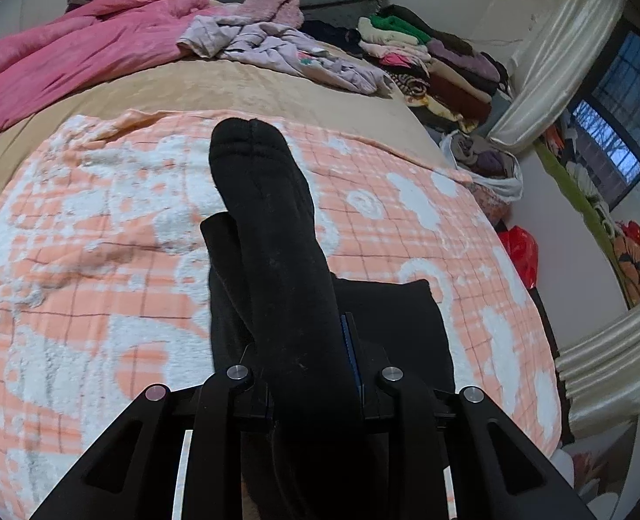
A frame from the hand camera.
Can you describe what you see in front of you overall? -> A bed is covered with a patterned orange and white blanket, and black fabric is held up over it between the gripper's jaws. Pink and grey fabrics lie toward the back, next to a tall stack of folded clothes. A window with pale curtains is on the right.
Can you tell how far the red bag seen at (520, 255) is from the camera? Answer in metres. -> ~1.186 metres
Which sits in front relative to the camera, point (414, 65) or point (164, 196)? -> point (164, 196)
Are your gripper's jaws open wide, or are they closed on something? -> Closed on black fabric
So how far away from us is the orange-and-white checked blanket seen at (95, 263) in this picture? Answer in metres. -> ~0.191 metres
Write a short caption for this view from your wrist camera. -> Gripper handling black clothing over a bed
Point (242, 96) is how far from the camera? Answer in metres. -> ~0.481 metres
